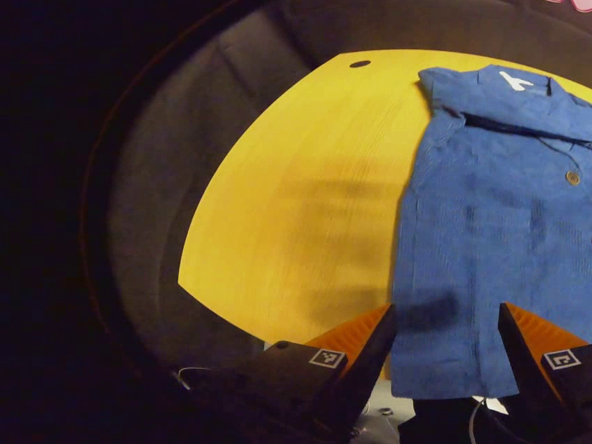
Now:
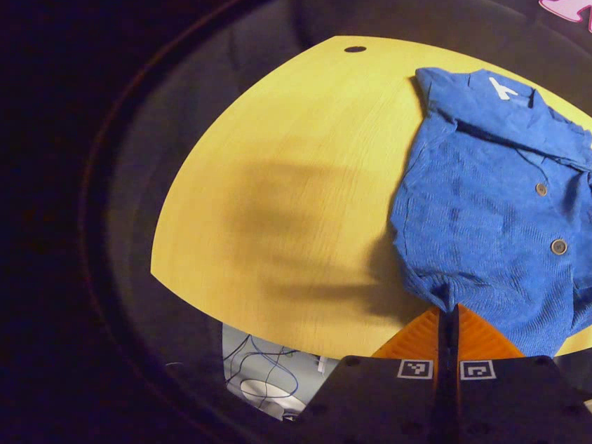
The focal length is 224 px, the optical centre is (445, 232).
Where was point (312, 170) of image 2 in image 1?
[321, 182]
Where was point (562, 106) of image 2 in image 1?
[584, 92]
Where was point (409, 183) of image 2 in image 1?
[416, 184]
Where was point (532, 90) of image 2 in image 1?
[547, 79]
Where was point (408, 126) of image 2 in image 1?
[416, 128]
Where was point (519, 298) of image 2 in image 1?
[548, 309]
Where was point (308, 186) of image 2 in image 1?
[317, 198]
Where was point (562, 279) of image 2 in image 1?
out of view
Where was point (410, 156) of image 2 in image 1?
[417, 157]
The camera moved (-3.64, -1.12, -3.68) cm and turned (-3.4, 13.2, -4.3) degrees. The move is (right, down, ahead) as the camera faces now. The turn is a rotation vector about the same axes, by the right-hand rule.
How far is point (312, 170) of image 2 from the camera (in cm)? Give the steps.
Same point in image 1: (321, 182)
Lens distortion: too large to triangulate
Depth ≈ 23.9 cm
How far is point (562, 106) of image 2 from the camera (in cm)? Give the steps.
Same point in image 1: (584, 92)
Lens distortion: too large to triangulate
Depth ≈ 50.0 cm
